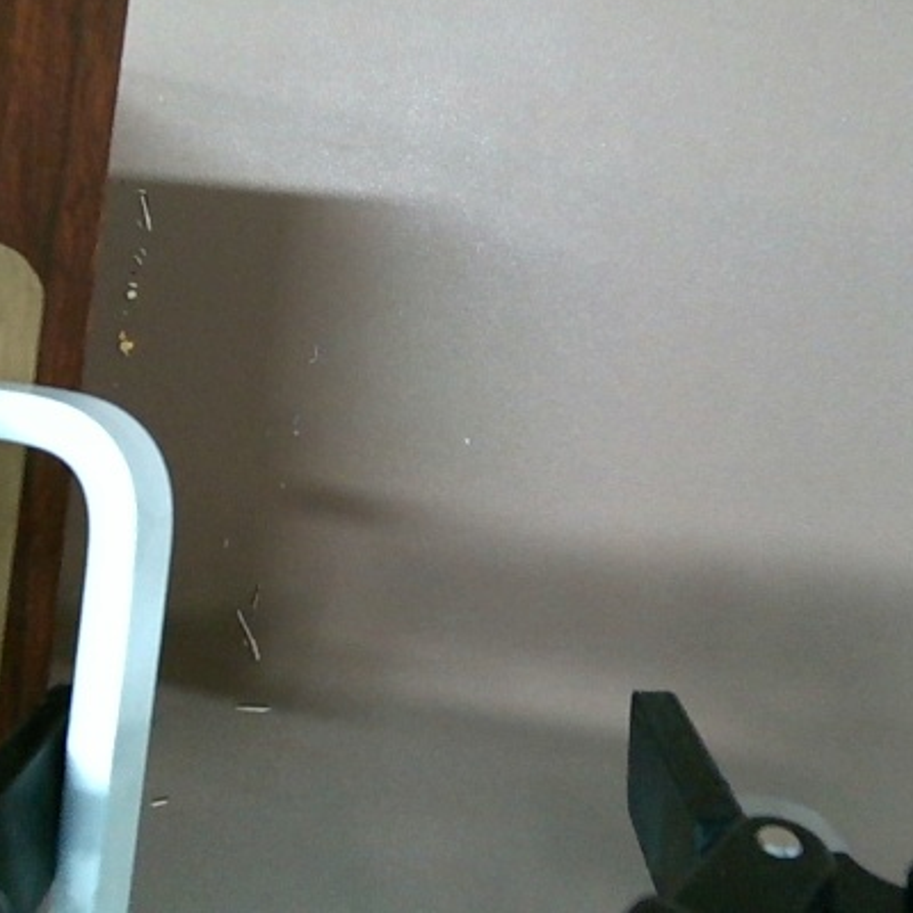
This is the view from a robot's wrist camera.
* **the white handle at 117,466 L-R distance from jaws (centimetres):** left 3.3
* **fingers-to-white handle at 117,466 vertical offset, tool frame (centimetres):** up 5.2
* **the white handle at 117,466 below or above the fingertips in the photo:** above
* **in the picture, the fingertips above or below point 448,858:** above
